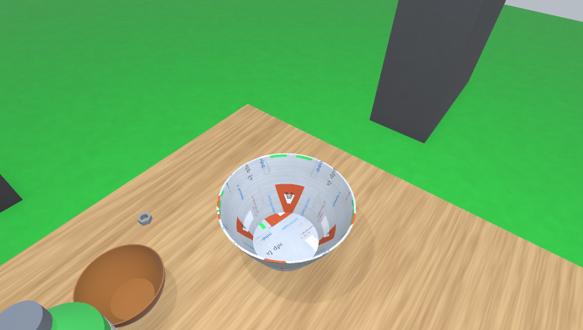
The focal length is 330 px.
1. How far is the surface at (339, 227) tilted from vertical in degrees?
Approx. 22 degrees
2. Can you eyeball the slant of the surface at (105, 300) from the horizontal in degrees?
Approx. 52 degrees
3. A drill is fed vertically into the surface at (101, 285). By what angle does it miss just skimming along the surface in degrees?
Approx. 31 degrees
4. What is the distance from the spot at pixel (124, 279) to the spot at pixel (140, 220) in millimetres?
Approx. 86 mm
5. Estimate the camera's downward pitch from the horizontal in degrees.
Approx. 45 degrees
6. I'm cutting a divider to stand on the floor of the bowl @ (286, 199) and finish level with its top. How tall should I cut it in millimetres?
Approx. 84 mm
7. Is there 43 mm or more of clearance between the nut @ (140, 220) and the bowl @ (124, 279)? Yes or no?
Yes
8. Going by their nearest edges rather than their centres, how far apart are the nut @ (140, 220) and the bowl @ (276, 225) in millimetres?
Approx. 134 mm
